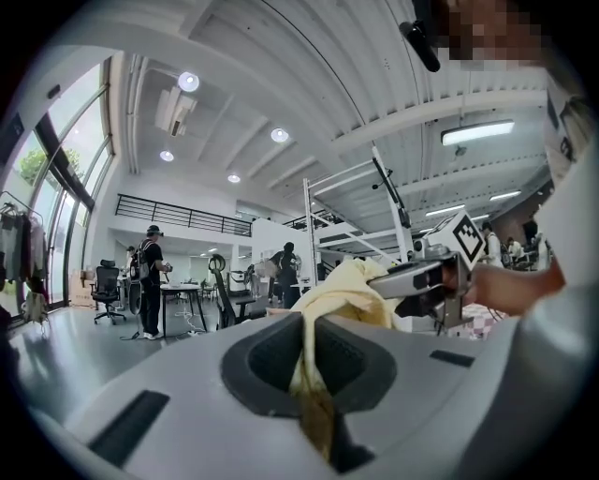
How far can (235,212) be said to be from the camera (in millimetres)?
6964

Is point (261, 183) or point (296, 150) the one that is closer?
point (296, 150)

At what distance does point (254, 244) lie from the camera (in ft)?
22.919

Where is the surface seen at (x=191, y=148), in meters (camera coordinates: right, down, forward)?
(-4.753, -3.996, 4.590)

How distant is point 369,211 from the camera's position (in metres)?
1.497

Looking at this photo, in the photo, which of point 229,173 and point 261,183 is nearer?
point 229,173

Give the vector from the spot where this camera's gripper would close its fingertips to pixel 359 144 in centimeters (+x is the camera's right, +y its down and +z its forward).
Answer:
(76.2, -128.0, 142.3)

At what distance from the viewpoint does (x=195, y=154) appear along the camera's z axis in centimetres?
497.4

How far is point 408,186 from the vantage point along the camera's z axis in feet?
8.638

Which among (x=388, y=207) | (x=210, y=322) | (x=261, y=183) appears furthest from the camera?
(x=261, y=183)

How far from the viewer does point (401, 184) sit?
264.5 centimetres

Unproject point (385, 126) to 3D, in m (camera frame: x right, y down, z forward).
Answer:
(1.007, -1.350, 1.243)

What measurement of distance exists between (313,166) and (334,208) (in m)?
6.344

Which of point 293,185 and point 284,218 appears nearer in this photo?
point 293,185

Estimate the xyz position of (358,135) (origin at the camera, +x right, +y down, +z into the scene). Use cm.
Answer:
(74.3, -132.1, 146.2)

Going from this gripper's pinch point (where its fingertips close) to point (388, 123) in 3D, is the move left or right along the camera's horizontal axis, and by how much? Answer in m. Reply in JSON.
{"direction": "right", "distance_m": 1.038}

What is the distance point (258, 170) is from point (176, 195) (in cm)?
418.5

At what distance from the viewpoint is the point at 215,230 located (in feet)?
19.938

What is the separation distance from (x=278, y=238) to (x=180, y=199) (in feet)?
15.497

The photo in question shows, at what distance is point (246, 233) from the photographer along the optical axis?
761.3 cm

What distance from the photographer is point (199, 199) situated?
18.333ft

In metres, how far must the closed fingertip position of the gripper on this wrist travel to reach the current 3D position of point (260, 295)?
5.763

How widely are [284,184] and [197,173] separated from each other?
15.569 feet

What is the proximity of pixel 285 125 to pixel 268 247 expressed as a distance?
17.581ft

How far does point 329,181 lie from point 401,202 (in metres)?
0.522

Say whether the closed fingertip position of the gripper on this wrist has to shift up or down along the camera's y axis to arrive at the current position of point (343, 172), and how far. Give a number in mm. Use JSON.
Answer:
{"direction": "up", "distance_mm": 532}

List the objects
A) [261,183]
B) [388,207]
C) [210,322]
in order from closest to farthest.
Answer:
[388,207], [210,322], [261,183]
